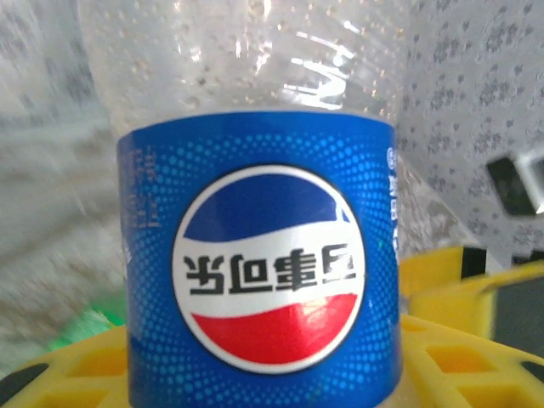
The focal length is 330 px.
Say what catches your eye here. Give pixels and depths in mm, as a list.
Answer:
- blue-labelled bottle (258,271): 50 mm

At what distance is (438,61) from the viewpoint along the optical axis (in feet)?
2.019

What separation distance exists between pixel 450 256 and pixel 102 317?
0.269m

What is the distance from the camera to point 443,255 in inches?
9.92

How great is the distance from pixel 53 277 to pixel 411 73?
0.678m

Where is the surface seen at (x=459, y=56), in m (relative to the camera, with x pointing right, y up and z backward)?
(0.326, 0.263, -0.587)

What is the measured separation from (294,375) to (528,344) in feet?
0.430

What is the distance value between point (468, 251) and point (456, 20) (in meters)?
0.509

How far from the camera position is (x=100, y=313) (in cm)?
25.5

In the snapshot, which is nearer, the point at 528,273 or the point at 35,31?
the point at 528,273

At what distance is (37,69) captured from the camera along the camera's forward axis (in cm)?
35.6

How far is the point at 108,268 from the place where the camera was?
328 mm

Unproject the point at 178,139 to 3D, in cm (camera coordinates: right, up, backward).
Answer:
(-1.5, 1.0, -5.2)

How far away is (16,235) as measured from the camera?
0.313m

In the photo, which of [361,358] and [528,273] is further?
[528,273]

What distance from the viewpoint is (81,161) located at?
382 millimetres

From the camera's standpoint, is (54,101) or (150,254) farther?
(54,101)

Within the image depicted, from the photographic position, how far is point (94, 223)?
34.8 cm
